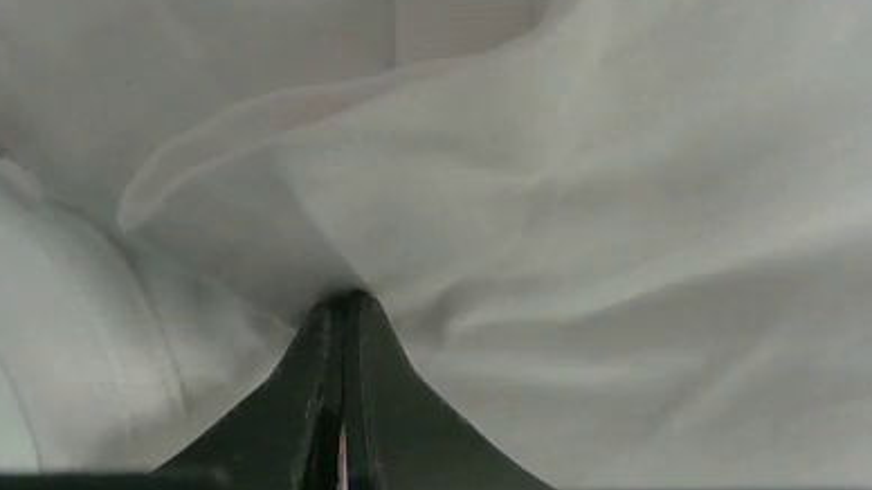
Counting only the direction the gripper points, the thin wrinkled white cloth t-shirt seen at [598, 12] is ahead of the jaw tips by 0.021 m.
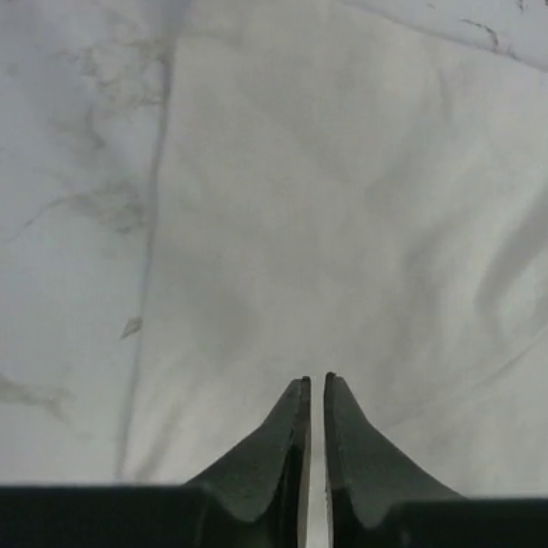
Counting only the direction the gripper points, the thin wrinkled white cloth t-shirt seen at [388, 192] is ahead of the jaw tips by 0.081 m.
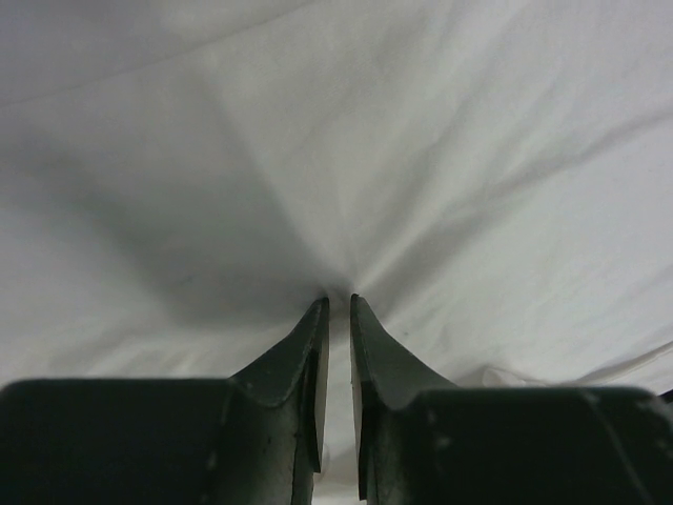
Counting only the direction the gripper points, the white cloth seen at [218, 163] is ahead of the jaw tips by 0.006 m.
